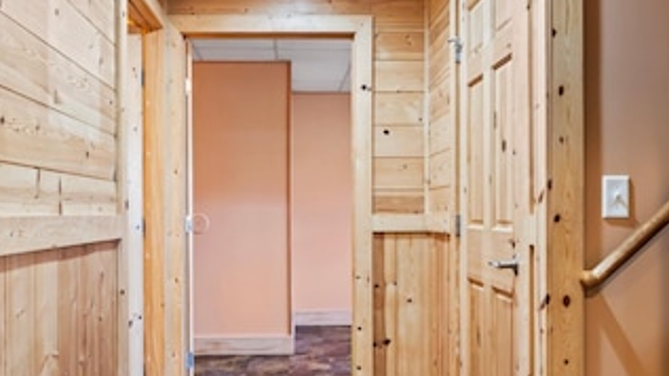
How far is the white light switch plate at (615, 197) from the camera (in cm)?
179.0
